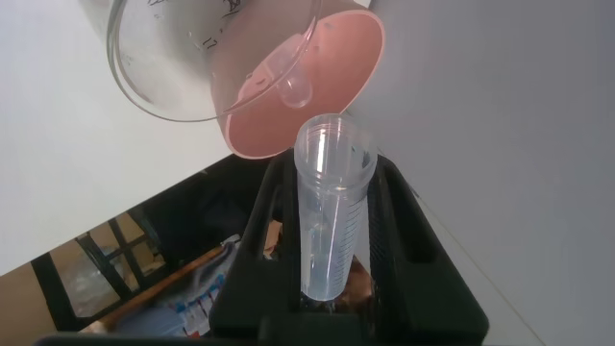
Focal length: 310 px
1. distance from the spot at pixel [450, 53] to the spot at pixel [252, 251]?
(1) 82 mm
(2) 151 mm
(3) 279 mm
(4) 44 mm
(3) 279 mm
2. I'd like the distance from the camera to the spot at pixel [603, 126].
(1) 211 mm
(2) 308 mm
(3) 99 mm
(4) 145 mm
(1) 211 mm
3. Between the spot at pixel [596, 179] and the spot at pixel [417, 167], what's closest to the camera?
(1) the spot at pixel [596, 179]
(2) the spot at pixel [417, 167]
(1) the spot at pixel [596, 179]
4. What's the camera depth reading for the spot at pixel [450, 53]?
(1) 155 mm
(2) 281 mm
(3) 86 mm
(2) 281 mm
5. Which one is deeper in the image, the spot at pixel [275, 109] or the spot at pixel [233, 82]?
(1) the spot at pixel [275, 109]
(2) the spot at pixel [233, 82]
(1) the spot at pixel [275, 109]
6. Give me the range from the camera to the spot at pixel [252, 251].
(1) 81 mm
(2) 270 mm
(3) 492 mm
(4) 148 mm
(1) 81 mm
